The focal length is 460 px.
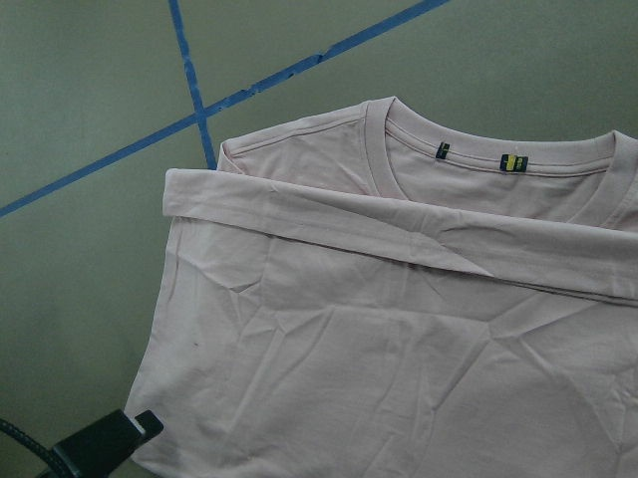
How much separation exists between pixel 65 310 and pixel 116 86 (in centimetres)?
23.8

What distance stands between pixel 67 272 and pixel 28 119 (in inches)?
7.43

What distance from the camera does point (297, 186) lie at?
38.4cm

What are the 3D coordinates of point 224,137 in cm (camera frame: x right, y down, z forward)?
(-8.6, -9.0, 41.7)

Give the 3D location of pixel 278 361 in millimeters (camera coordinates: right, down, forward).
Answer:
(-34, 103, 381)

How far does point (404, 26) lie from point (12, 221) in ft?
1.53

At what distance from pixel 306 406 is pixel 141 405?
16.6cm

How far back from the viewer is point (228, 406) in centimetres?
39.4

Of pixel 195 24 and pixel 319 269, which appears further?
pixel 195 24

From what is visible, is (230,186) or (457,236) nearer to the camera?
(457,236)

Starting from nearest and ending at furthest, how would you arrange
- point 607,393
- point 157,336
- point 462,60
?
1. point 607,393
2. point 462,60
3. point 157,336

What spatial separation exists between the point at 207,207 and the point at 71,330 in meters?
0.20

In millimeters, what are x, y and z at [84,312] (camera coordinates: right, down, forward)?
(-240, 76, 468)

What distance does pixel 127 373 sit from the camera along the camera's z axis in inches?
17.36

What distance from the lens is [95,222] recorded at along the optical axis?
18.52 inches

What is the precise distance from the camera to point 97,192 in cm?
47.2

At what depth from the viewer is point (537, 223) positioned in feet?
1.04

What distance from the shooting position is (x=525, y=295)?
317mm

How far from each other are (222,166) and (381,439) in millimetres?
263

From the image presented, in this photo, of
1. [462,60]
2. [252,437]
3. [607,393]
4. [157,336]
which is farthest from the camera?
[157,336]

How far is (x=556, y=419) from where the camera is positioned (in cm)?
30.3

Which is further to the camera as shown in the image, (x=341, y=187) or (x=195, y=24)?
(x=195, y=24)

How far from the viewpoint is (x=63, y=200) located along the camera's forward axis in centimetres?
49.0
